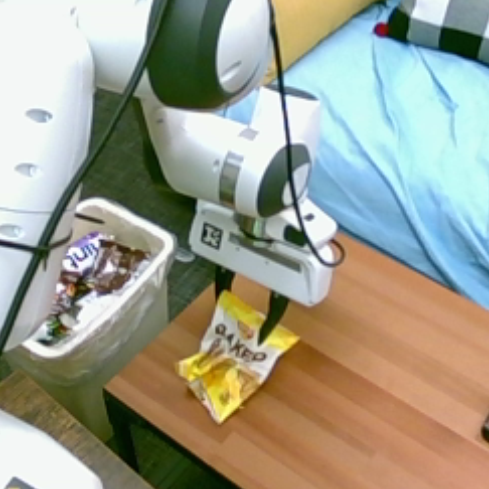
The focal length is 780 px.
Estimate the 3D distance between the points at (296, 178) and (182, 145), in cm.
13.1
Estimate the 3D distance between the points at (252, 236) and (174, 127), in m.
0.21
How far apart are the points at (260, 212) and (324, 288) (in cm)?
17.4
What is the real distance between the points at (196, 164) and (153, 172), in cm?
5.7
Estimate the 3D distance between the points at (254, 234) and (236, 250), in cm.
5.1
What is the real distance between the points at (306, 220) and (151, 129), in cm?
23.8
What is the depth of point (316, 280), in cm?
96.2
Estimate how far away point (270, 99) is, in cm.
89.3
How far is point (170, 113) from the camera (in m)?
0.80
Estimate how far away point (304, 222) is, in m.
0.95
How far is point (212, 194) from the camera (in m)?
0.87
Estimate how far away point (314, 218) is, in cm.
96.8
